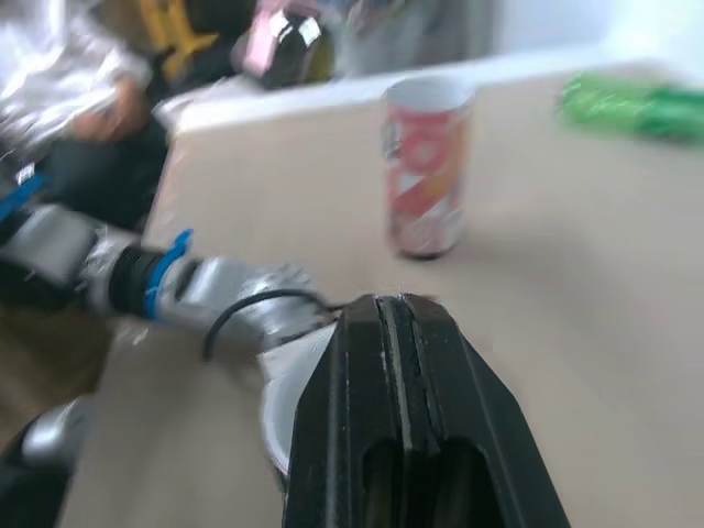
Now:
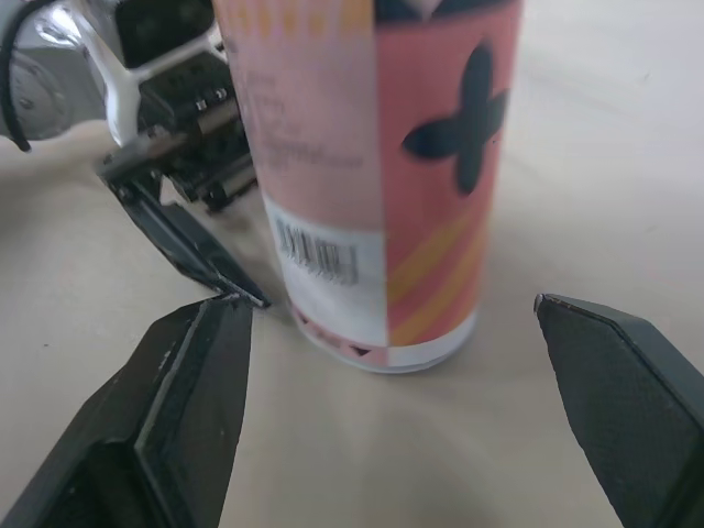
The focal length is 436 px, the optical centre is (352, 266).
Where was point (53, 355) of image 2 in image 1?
[204, 502]
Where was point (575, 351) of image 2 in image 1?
on the gripper
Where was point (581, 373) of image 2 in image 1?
on the gripper
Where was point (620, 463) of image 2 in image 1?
on the gripper
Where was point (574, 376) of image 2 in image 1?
on the gripper
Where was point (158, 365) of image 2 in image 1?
on the gripper
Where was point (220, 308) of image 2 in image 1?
on the gripper
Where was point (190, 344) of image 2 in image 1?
on the gripper
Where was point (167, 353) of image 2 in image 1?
on the gripper
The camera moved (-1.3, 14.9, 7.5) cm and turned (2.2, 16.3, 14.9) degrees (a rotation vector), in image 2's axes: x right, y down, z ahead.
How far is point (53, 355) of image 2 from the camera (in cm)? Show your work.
Same point in image 1: (204, 502)
Lens distortion: small
Corrected for the turn = (204, 502) rotated by (-2.2, -16.3, -14.9) degrees = (126, 610)
Disparity in y = 610 - 355 = 255 px
Pixels from centre = 610 - 266 = 344 px
Depth = (focal length * move down - pixels from centre * move ahead) / disparity = (436 * 14.9 - 344 * 7.5) / 255 = (6496.4 - 2580) / 255 = 3916.4 / 255 = 15.4 cm
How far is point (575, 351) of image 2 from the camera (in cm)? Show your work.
Same point in image 1: it moves with the camera, so can't triangulate
Depth by eye ~ 8.6 cm
